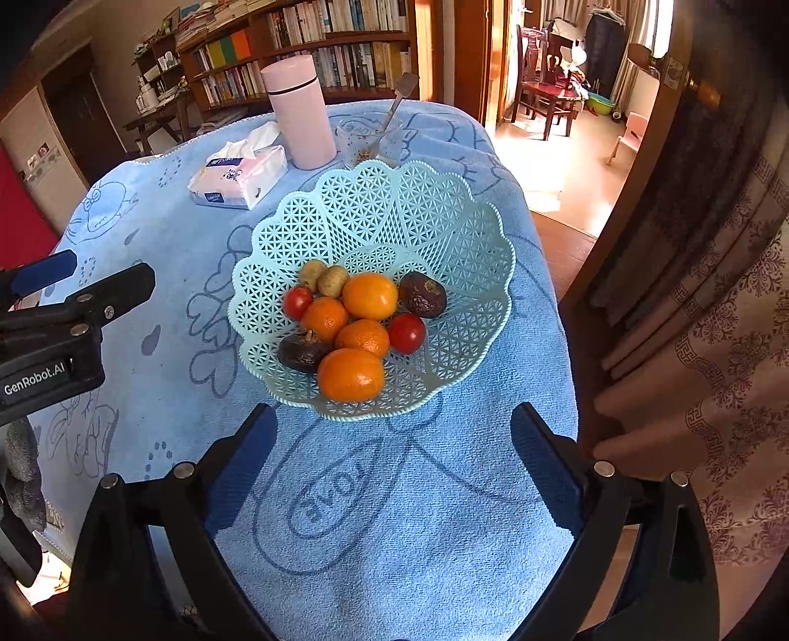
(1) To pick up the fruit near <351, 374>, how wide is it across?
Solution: 1.6 inches
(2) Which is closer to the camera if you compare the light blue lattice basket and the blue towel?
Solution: the blue towel
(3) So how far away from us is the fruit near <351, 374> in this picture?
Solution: 6.8 inches
